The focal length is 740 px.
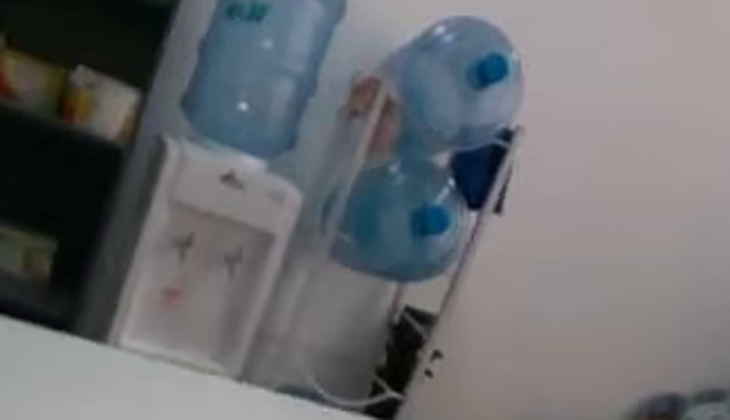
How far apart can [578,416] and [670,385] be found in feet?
1.12

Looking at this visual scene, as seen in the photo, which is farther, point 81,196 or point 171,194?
point 81,196

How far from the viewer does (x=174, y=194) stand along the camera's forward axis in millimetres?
1464

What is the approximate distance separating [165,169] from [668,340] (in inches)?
68.99

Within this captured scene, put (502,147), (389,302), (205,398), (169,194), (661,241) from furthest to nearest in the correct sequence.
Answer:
(661,241)
(389,302)
(502,147)
(169,194)
(205,398)

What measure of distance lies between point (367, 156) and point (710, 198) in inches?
48.91

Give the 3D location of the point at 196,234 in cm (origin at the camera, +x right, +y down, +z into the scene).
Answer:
(-34.9, 5.2, 151.2)

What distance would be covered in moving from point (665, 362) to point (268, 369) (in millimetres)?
1333

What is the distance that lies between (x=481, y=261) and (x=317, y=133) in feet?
2.03

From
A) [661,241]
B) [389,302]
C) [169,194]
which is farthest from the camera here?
[661,241]

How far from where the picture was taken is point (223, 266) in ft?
5.10

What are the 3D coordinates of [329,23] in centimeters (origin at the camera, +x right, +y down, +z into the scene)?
(-7.9, -39.0, 160.9)

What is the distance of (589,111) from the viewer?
7.063ft

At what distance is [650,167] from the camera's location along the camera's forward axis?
225.0 cm

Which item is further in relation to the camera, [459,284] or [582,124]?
[582,124]

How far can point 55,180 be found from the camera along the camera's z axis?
67.53 inches

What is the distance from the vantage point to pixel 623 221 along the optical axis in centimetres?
226.2

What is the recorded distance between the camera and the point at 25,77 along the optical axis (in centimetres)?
160.5

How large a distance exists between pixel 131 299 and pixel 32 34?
0.66 meters

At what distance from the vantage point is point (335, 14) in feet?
5.31

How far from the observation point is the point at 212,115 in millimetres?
1574

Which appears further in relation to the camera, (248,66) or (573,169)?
(573,169)

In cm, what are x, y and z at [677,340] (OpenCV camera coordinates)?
(101.2, 42.6, 242.3)
